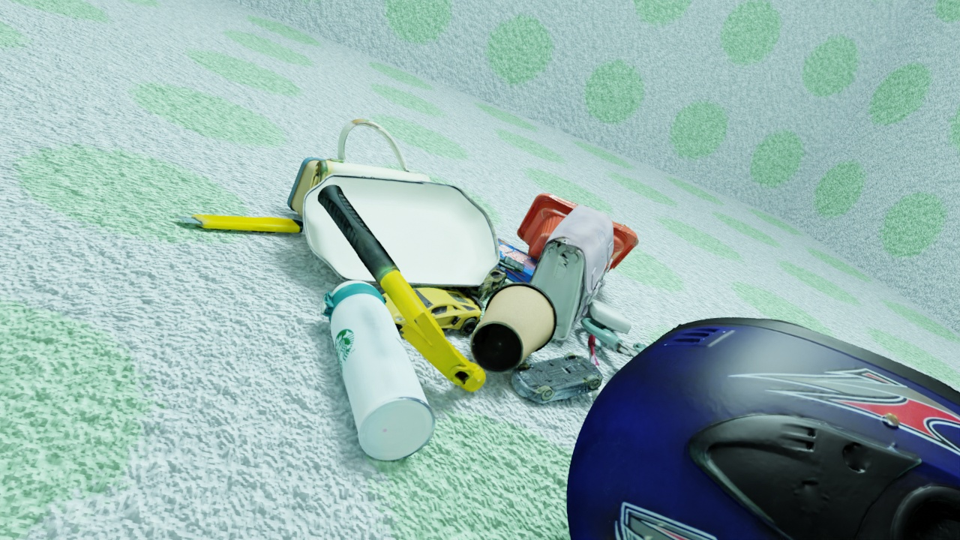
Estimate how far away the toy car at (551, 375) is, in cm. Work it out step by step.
Edge pixels: (514, 389), (598, 369)
Physical size across the line of sight ~ 10.3 cm
Size in pixels = sqrt((598 - 514)**2 + (389 - 369)**2) = 86 px
Focal length ~ 690 px
Distance = focal length * physical size / size in pixels = 690 * 10.3 / 86 = 82.6 cm
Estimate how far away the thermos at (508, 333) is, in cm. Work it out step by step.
Edge pixels: (512, 283), (512, 369)
Physical size across the line of sight ~ 10.2 cm
Size in pixels = 369 - 283 = 86 px
Distance = focal length * physical size / size in pixels = 690 * 10.2 / 86 = 81.8 cm
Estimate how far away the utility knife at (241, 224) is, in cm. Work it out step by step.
Edge pixels: (181, 221), (302, 226)
Physical size across the line of sight ~ 15.5 cm
Size in pixels = sqrt((302 - 181)**2 + (226 - 221)**2) = 121 px
Distance = focal length * physical size / size in pixels = 690 * 15.5 / 121 = 88.4 cm
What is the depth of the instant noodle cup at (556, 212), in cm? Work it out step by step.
Edge pixels: (524, 217), (621, 260)
Physical size across the line of sight ~ 18.2 cm
Size in pixels = sqrt((621 - 524)**2 + (260 - 217)**2) = 106 px
Distance = focal length * physical size / size in pixels = 690 * 18.2 / 106 = 118.5 cm
